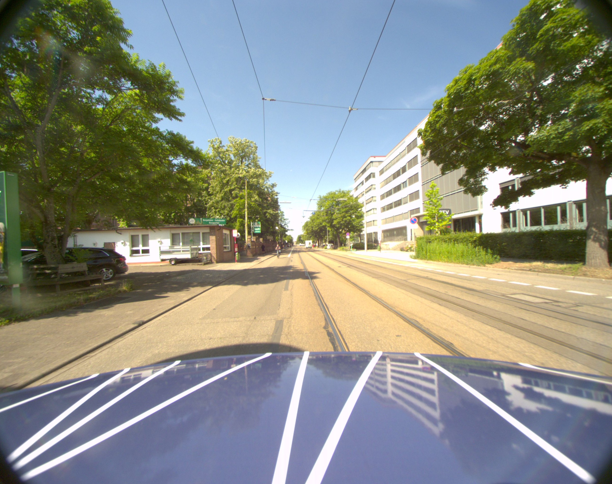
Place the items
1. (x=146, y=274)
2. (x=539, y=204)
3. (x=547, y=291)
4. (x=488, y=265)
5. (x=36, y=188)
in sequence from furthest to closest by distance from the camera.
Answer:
(x=539, y=204)
(x=146, y=274)
(x=488, y=265)
(x=36, y=188)
(x=547, y=291)

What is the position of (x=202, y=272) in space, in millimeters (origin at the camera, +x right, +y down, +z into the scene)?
(-6836, 1831, 14033)

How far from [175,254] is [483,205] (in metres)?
33.1

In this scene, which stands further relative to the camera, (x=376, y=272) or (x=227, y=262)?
(x=227, y=262)

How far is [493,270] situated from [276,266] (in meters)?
13.0

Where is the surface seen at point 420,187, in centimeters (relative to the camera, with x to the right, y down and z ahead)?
(1970, -978, 3734)

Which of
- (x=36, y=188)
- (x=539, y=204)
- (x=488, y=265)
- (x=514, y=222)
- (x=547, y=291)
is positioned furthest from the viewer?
(x=514, y=222)

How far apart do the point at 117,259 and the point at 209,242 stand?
900cm

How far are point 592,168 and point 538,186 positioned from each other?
3.16 m

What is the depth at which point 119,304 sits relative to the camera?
21.3 feet

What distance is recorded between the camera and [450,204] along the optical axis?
29589mm

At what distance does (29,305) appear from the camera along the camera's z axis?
6146 mm

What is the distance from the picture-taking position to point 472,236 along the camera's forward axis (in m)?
17.1

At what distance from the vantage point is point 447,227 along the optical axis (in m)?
26.4

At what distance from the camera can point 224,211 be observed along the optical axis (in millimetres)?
39178

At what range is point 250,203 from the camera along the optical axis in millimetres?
33961

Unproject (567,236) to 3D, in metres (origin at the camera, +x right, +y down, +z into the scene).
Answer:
(13.43, -0.40, 11.09)

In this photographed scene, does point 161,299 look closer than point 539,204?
Yes

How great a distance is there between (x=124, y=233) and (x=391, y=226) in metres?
46.7

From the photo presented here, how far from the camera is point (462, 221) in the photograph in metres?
30.4

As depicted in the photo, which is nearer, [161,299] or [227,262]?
[161,299]

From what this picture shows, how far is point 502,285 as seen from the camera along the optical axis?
7.38m

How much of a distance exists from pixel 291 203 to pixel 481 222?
2629 cm
